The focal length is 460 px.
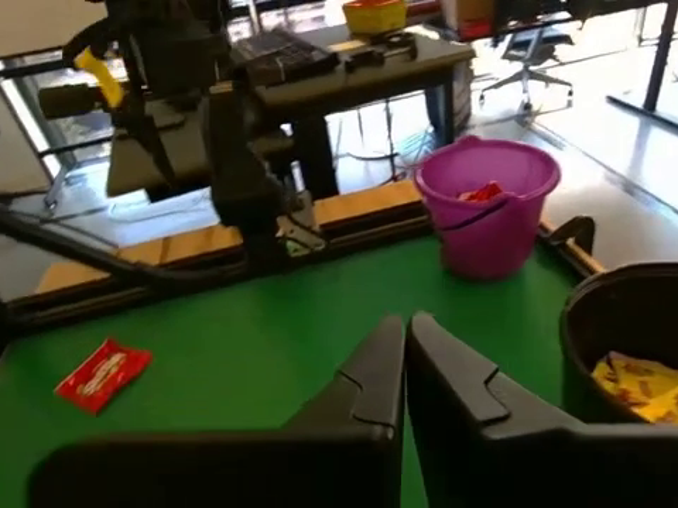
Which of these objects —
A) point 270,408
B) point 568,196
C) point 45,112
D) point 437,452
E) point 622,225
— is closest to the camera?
point 437,452

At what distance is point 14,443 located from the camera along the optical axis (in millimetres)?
487

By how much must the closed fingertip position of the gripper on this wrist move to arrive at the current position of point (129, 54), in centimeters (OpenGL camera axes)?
(-17.6, 17.1, -24.7)

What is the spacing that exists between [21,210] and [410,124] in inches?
99.02

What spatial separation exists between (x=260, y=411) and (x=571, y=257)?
410 millimetres

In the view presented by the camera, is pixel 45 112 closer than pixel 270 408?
Yes

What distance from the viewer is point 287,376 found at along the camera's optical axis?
49.9 cm

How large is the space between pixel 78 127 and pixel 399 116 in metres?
2.17

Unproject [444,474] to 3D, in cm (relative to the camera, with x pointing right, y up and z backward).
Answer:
(1.7, -3.5, -7.2)

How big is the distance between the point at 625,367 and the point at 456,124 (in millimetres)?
2970

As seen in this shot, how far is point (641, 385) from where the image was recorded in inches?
13.59

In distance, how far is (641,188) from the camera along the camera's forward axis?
2.20 m

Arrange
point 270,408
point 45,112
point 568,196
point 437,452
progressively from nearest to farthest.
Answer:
point 437,452
point 45,112
point 270,408
point 568,196

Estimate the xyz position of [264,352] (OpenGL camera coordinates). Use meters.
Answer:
(-0.085, -0.114, -0.535)

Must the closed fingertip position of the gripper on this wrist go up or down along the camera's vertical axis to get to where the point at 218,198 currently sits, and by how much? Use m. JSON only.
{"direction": "up", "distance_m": 0.087}

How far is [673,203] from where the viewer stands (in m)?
2.06

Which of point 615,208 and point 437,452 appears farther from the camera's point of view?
point 615,208

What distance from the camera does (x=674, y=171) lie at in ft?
7.50

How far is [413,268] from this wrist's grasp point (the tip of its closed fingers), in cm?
51.3

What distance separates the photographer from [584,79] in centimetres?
343.1

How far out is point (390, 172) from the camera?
8.457ft

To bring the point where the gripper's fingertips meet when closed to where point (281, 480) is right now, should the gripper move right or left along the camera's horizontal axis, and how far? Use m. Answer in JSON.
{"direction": "left", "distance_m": 0.021}

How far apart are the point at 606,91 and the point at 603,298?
3.55 meters

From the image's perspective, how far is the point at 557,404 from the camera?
41.5cm

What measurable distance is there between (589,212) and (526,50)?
1.60 metres

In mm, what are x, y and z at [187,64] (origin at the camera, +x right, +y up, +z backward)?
(-116, 146, -358)

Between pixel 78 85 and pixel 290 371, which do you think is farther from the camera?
pixel 290 371
